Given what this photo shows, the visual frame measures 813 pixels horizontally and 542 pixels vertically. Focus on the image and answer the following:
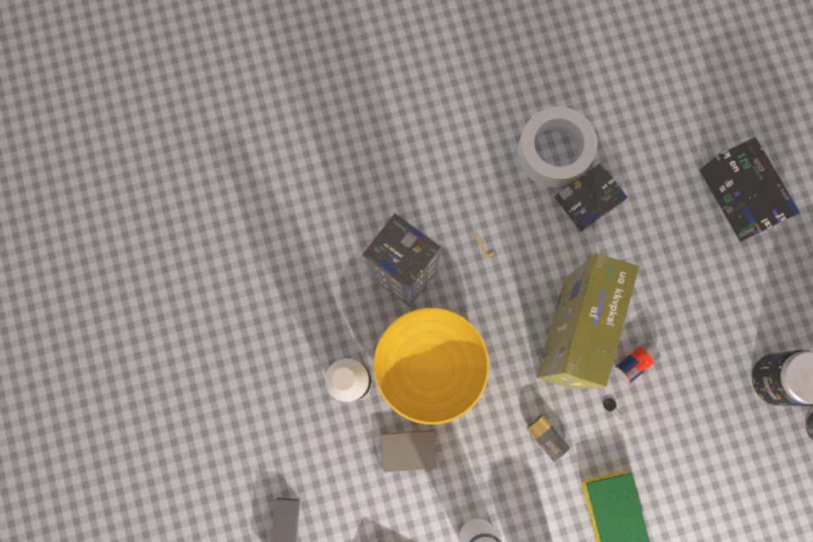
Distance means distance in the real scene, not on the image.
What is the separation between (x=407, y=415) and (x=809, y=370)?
554 mm

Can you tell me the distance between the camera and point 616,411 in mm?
1161

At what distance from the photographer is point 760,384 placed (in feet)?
3.729

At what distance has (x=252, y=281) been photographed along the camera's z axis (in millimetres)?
1201

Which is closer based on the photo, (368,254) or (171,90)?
(368,254)

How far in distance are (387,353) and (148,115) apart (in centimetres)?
54.0

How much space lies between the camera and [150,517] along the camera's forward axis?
1147 mm

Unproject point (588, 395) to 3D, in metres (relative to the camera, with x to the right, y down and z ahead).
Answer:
(0.272, 0.185, 1.168)

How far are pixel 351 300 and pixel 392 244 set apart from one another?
0.715ft

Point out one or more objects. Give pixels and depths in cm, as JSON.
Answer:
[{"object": "battery", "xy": [548, 438], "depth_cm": 112.6}]

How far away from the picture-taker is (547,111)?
119.0cm

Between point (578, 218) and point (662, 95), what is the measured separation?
0.837 feet

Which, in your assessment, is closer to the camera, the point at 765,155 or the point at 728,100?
the point at 765,155

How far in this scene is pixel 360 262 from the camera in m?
1.204

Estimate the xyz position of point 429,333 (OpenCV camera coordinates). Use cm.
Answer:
(3.5, 9.4, 117.6)

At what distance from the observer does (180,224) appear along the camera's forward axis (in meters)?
1.217

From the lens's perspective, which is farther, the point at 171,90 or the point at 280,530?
the point at 171,90

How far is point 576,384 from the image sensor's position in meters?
1.067
